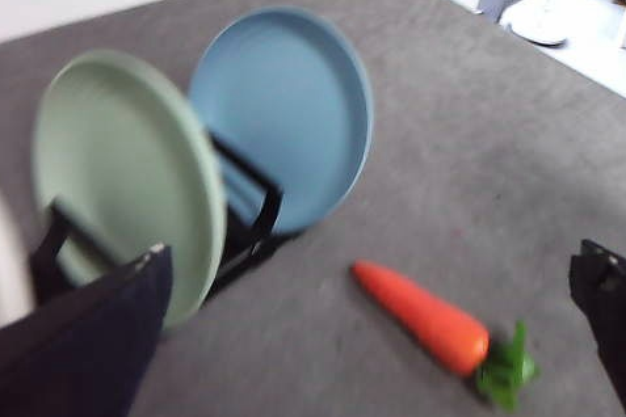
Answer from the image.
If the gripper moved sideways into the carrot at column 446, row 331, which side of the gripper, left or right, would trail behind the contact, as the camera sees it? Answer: Left
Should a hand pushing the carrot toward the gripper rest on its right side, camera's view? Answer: Yes
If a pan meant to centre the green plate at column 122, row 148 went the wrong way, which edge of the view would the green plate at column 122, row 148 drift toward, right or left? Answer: Left
